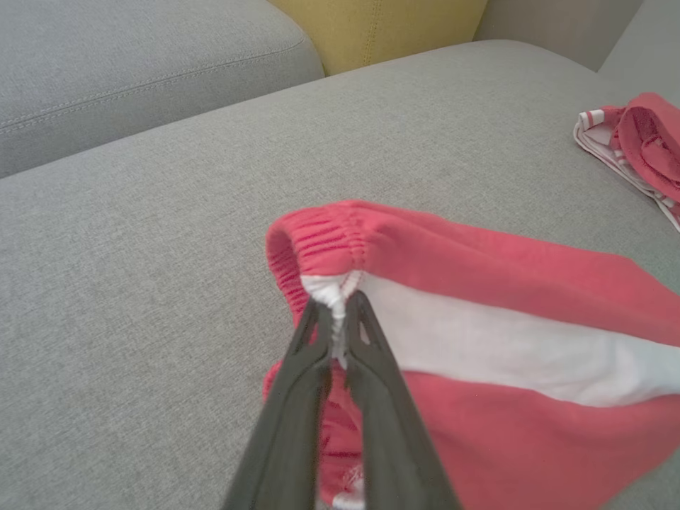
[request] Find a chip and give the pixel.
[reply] No chip visible
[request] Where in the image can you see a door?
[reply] No door in this image
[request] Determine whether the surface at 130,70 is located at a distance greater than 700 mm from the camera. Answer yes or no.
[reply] No
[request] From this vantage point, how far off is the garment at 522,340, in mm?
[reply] Around 130 mm
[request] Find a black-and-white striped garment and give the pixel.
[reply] Black-and-white striped garment not found
